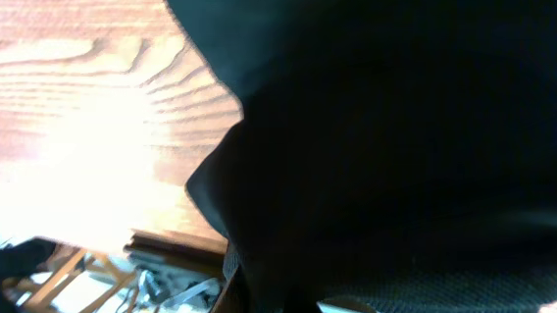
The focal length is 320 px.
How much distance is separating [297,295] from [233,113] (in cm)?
14.7

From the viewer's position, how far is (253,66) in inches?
6.97

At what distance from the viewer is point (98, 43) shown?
20.1 cm

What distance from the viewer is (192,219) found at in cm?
28.3

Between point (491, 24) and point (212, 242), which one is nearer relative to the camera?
point (491, 24)

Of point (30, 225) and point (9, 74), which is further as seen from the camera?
point (30, 225)

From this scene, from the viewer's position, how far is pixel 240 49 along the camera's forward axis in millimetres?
174

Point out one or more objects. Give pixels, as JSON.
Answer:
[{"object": "black cloth", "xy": [397, 133]}]

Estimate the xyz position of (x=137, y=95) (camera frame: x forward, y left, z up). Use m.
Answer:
(0.217, 0.097, 0.042)

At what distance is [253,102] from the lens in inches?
7.28

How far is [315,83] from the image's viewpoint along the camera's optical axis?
17.0 centimetres

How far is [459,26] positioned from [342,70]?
0.053 meters

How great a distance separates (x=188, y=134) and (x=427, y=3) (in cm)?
16.1

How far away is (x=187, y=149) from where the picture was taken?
233 mm

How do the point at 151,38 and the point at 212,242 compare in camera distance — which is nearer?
the point at 151,38

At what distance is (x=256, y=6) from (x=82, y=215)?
0.312 meters

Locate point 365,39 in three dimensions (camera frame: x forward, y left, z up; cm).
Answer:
(15.5, -4.2, 5.6)

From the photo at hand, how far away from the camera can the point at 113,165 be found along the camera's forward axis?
273 millimetres
